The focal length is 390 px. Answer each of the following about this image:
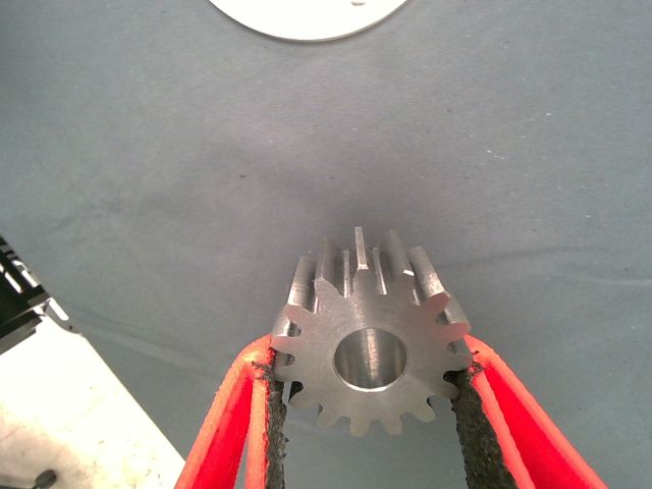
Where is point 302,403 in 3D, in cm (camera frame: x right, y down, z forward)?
(-0.6, 3.3, 8.6)

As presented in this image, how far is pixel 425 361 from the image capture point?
3.15 inches

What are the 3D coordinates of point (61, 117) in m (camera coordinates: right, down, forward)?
(-0.139, -0.070, 0.203)

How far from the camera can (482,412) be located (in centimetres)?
7.3

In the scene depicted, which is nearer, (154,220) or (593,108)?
(593,108)

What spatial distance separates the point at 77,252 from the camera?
22.9cm

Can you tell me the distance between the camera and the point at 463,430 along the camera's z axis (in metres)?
0.081

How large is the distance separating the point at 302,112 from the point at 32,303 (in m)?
0.510

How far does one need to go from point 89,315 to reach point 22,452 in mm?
1920

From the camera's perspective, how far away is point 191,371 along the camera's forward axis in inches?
9.83

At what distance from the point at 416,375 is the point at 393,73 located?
0.487 ft

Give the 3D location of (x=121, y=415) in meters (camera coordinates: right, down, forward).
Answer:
(-0.793, 0.627, 1.491)

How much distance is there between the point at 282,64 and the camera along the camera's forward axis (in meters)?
0.185

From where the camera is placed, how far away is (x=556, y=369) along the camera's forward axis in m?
0.224

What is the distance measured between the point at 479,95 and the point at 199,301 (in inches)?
7.30

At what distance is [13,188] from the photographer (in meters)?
0.219

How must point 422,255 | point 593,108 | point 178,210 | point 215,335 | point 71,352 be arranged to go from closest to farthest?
point 422,255
point 593,108
point 178,210
point 215,335
point 71,352

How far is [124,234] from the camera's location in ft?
0.728

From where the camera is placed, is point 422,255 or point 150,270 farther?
point 150,270

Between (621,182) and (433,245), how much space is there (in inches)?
3.72

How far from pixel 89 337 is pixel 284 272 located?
0.454ft

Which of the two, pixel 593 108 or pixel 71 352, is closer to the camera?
pixel 593 108

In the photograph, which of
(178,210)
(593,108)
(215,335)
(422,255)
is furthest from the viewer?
(215,335)
